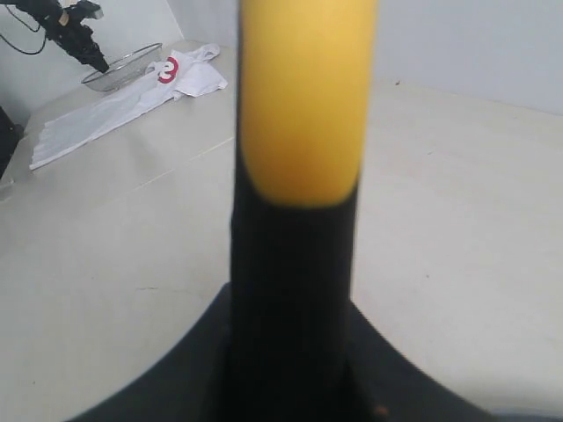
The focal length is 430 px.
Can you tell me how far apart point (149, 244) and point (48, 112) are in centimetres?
87.6

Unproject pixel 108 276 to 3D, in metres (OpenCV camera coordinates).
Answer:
(-0.177, 0.083, 0.450)

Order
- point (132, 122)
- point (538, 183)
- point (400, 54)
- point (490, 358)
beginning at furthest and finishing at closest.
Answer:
point (132, 122), point (400, 54), point (538, 183), point (490, 358)

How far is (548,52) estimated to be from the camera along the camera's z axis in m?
0.370

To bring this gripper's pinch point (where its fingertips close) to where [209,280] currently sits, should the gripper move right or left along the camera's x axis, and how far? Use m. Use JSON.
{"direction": "left", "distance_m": 0.061}

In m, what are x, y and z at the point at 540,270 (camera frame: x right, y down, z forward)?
(0.161, 0.046, 0.271)

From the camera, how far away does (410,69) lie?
1.740 ft

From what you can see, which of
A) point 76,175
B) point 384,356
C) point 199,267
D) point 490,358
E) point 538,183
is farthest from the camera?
point 76,175

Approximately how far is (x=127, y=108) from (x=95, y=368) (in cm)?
66.4

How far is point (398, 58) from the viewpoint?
0.534 meters

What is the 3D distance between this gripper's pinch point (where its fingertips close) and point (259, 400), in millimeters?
53

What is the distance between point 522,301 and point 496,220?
7.5 centimetres

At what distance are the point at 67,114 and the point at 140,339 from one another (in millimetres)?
867

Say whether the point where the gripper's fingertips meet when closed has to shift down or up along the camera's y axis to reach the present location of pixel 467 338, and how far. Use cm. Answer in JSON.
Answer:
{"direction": "down", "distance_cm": 5.0}

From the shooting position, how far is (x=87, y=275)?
468 mm

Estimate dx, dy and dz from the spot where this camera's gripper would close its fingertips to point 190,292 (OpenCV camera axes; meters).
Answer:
(-0.077, 0.052, 0.257)

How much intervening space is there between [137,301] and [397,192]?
0.833ft

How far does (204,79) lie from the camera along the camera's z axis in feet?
2.883

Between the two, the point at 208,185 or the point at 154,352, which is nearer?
the point at 154,352

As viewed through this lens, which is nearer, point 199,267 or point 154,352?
point 154,352

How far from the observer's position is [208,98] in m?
0.828

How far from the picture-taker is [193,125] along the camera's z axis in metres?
0.738

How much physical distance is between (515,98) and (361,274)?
0.250 metres

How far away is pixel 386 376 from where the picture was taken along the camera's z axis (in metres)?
0.072

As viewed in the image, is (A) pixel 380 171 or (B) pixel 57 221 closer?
(A) pixel 380 171

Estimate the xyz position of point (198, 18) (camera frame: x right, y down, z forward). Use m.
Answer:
(-0.211, -0.458, 1.129)

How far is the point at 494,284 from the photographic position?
275mm
